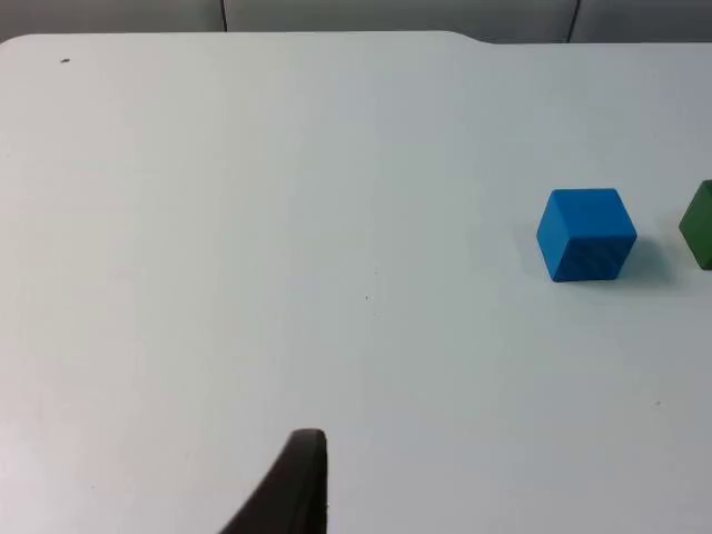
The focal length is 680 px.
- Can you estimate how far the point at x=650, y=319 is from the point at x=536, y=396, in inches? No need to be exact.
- 4 in
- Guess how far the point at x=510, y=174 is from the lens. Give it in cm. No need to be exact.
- 60 cm
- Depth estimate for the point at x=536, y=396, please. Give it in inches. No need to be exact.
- 18 in
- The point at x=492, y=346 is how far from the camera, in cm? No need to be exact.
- 48 cm
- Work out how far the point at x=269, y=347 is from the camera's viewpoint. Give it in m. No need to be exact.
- 0.48 m
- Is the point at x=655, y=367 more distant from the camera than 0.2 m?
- yes
